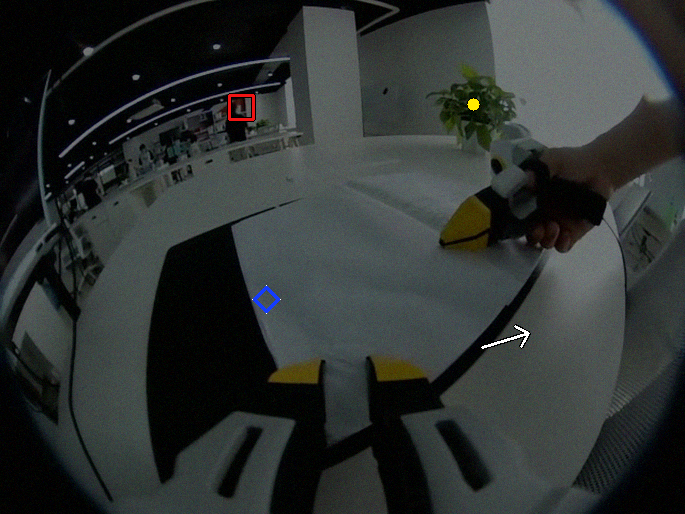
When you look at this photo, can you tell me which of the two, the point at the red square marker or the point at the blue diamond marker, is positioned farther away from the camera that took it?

point at the red square marker

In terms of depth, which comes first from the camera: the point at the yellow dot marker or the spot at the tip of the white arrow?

spot at the tip of the white arrow

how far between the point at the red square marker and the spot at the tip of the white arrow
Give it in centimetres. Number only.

700

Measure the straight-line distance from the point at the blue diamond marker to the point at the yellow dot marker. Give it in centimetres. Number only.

87

